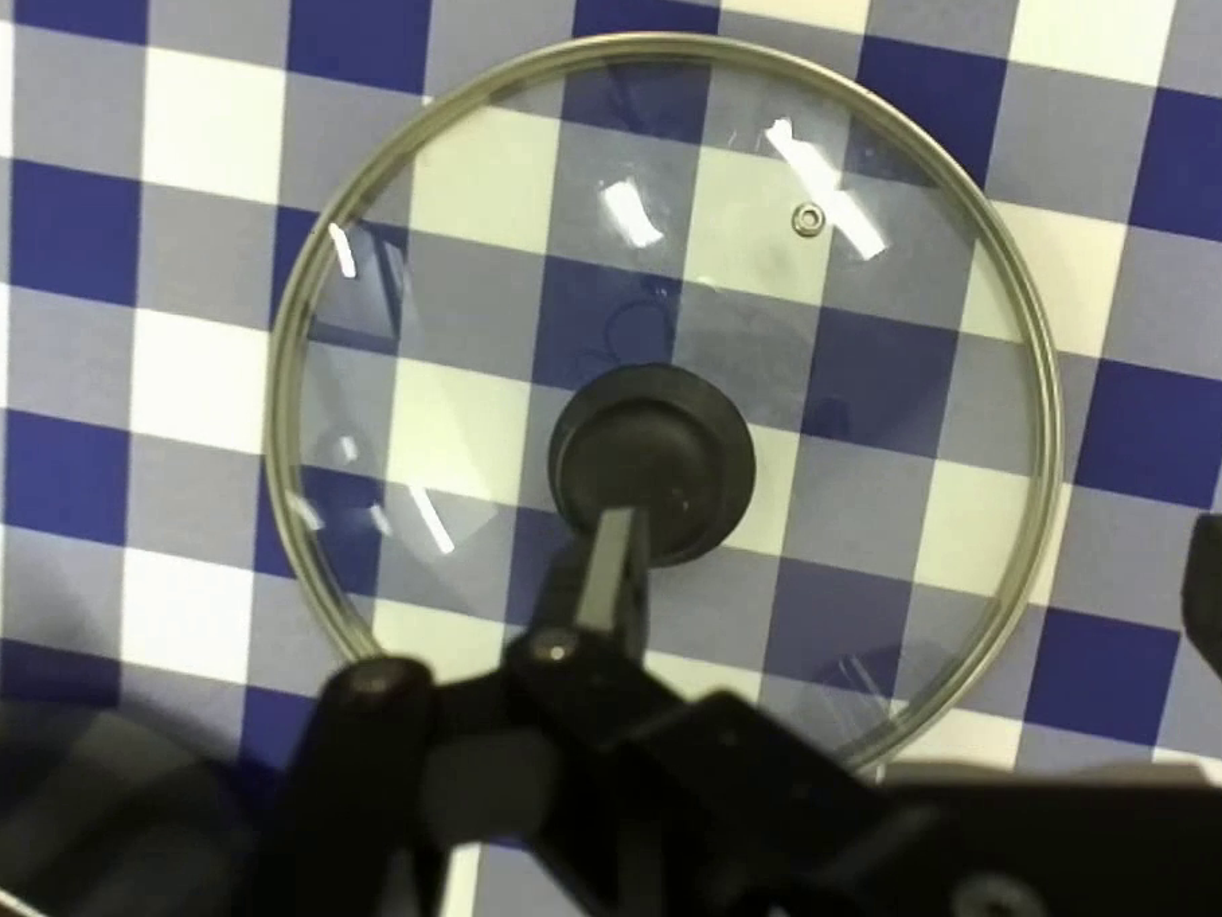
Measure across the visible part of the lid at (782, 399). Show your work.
True size ≈ 24.3 cm
Opposite edges: (285, 297), (1058, 457)
Size in the image = sqrt((1058 - 285)^2 + (457 - 297)^2) = 789 px
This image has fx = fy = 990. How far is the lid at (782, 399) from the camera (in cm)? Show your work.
Distance = focal length * true size / size in the image = 990 * 24.3 / 789 = 30.5 cm
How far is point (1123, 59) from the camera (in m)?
0.283
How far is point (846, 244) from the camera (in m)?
0.297
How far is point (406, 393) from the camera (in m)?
0.315
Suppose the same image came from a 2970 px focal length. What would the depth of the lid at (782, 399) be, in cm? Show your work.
Distance = focal length * true size / size in the image = 2970 * 24.3 / 789 = 91.5 cm
